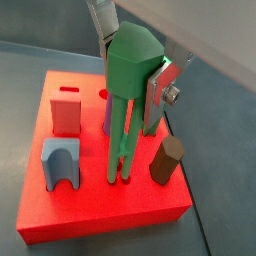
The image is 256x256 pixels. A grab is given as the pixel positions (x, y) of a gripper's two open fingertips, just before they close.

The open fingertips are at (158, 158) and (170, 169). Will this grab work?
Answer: No

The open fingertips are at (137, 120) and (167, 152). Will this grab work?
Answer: No

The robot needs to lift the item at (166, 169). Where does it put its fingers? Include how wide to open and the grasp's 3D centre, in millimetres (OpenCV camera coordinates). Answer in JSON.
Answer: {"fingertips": [[149, 149], [179, 178]], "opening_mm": 54, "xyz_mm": [58, 40, 232]}

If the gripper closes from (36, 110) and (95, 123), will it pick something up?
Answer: Yes

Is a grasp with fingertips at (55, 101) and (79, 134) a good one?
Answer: Yes

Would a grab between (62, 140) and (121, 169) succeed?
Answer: No

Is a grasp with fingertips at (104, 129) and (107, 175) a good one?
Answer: No

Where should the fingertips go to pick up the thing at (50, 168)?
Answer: [[31, 167], [92, 172]]

